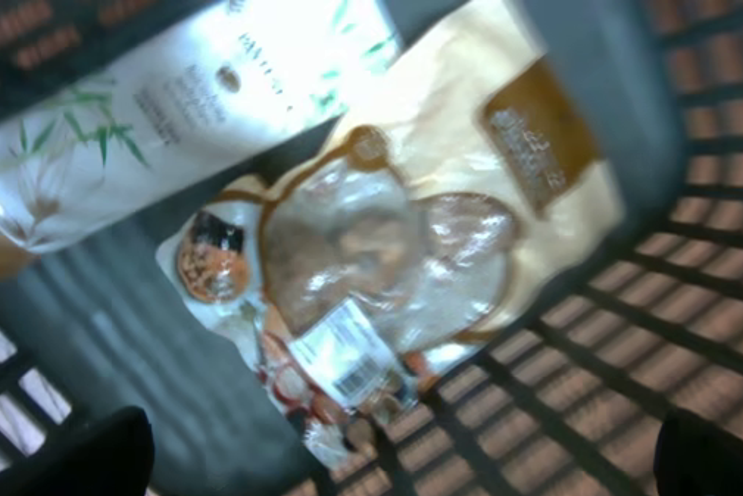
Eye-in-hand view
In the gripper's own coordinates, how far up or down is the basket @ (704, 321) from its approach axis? 1.8 inches down
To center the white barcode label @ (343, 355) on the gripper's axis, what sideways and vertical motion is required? 1.0 inches to the left, 2.7 inches down
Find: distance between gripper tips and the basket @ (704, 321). Approximately 7.3 inches
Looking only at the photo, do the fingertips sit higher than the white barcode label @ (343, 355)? No
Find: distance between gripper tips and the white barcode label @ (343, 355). Approximately 5.5 inches
